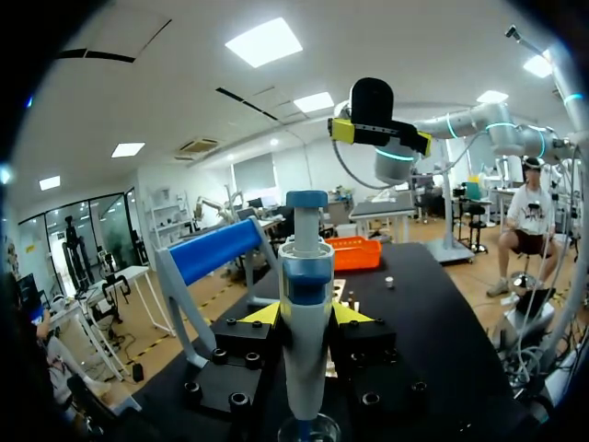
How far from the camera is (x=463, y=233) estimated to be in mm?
2699

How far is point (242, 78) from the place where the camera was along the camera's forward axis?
177.7 centimetres

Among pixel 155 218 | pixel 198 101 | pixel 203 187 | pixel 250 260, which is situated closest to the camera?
pixel 250 260

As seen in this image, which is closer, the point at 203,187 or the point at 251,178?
the point at 203,187

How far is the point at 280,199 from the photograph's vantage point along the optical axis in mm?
5996

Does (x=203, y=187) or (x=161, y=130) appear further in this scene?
(x=203, y=187)

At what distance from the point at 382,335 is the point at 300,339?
0.042m

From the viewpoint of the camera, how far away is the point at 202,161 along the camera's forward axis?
4.605m

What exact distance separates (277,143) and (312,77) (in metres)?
2.922

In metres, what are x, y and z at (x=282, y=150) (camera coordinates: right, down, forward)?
(-0.672, -2.446, 5.642)

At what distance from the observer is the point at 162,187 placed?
12.908 feet

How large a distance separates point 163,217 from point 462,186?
7885 millimetres

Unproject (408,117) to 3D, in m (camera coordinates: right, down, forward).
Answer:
(2.457, -2.663, 3.577)

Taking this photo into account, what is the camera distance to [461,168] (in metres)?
4.147

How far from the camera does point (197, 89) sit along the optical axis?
1.682 metres

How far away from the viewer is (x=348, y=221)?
163.70 inches

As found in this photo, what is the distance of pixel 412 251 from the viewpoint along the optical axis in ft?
2.439

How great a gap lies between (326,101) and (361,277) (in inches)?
127.89

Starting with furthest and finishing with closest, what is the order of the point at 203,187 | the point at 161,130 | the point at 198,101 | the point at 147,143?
the point at 203,187 → the point at 147,143 → the point at 161,130 → the point at 198,101

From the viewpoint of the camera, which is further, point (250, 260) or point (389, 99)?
point (250, 260)

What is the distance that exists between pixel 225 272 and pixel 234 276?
1.108 ft

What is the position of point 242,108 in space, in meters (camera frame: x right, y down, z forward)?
(-0.996, -1.978, 2.613)

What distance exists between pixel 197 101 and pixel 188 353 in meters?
2.883
